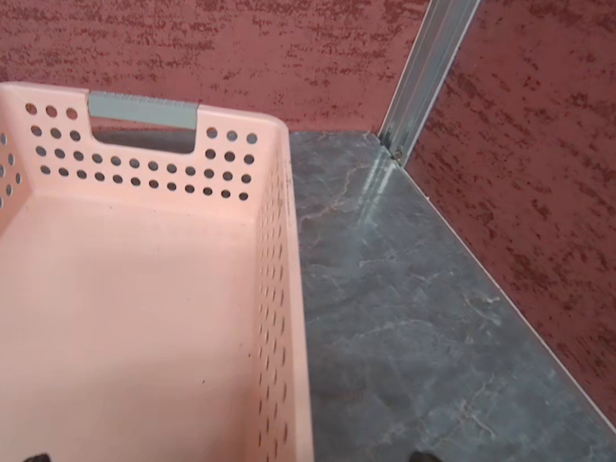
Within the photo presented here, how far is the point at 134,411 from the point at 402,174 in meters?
0.341

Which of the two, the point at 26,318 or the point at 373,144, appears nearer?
the point at 26,318

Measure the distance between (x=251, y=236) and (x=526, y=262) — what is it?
0.259 meters

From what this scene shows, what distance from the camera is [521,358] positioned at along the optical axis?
0.953 feet

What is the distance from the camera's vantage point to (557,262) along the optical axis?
373mm

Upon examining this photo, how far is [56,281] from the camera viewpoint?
223 mm

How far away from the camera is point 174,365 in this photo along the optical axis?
0.684 feet

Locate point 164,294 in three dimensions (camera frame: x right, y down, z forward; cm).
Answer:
(-9.8, 4.0, 24.2)

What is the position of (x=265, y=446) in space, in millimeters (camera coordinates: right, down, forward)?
(-18, 86, 156)

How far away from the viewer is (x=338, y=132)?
0.469m

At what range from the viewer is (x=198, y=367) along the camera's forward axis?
0.696 feet

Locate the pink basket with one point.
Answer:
[280,283]

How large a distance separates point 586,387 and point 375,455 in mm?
229

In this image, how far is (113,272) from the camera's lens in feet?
0.793

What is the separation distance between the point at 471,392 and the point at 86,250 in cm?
27.2

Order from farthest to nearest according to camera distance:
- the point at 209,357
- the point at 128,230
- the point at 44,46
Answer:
the point at 44,46
the point at 128,230
the point at 209,357

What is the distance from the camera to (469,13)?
1.469 ft

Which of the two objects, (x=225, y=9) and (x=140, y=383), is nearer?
(x=140, y=383)
